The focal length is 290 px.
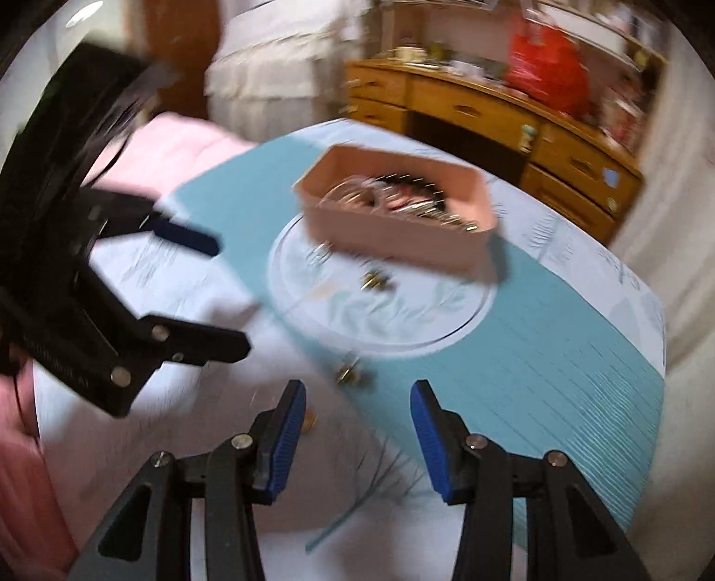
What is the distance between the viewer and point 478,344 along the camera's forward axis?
194mm

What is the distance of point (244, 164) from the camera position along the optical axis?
0.38 metres

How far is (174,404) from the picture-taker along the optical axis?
0.16 metres

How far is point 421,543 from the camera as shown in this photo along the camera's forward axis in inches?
4.35

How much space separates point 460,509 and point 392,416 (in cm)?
7.6

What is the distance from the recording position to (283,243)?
26.1cm

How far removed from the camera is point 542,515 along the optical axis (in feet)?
0.15

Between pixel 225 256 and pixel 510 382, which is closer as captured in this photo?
pixel 510 382

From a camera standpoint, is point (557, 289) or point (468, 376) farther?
point (557, 289)

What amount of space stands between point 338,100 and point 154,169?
883 millimetres

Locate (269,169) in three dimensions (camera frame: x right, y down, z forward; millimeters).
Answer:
(-123, -173, 364)

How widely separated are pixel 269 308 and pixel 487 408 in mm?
174

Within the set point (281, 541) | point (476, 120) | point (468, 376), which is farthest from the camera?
point (476, 120)

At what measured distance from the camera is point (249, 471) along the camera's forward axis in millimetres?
64

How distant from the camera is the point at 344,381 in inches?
6.98

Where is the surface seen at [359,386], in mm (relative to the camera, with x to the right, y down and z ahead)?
(1, 61, 175)

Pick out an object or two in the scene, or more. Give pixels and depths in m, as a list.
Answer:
- wooden desk [497,108]: 0.683 m
- pink tray [403,234]: 0.222 m
- pink quilt [180,141]: 0.859 m

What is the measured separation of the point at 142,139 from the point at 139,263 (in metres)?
1.41
